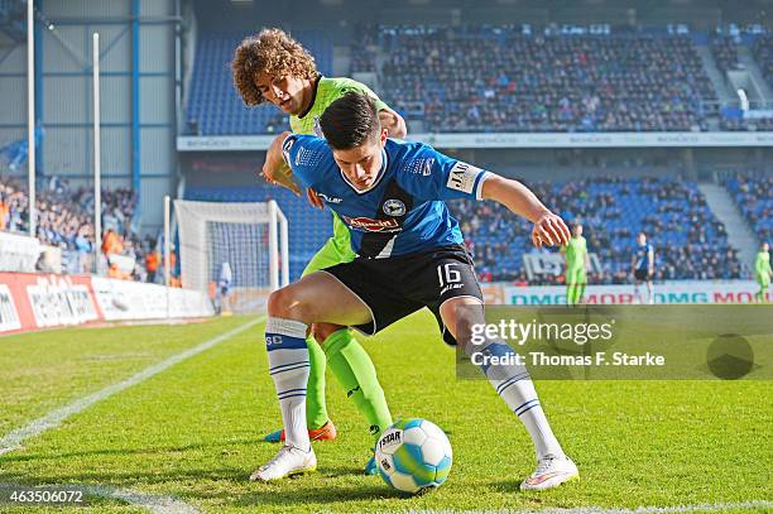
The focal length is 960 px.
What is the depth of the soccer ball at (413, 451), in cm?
361.7
